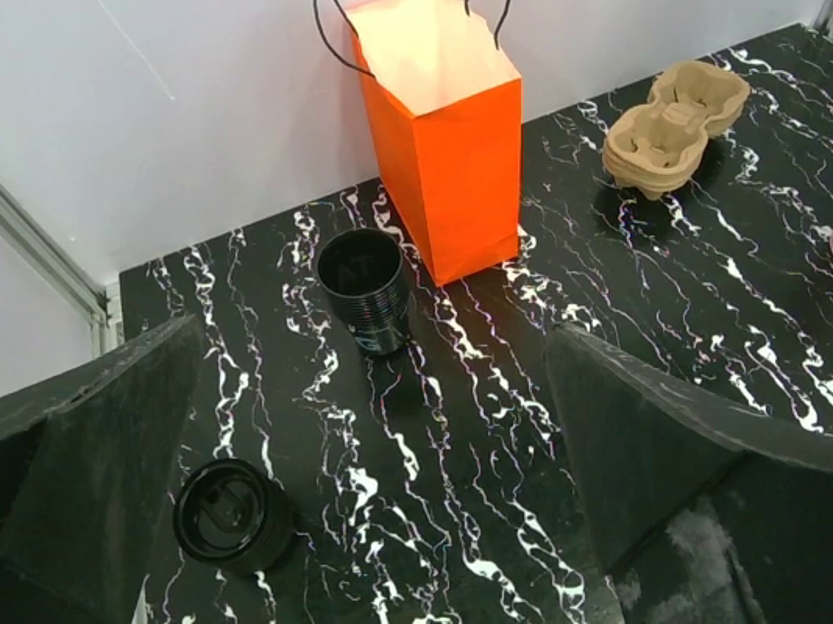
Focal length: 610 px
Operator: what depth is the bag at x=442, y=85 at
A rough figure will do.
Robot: Approximately 57 centimetres.
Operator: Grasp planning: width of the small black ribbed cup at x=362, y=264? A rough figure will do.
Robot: It measures about 8 centimetres.
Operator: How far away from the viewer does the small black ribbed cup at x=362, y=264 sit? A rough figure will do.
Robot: Approximately 67 centimetres.
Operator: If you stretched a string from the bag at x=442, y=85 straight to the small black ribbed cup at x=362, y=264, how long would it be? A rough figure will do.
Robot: roughly 21 centimetres
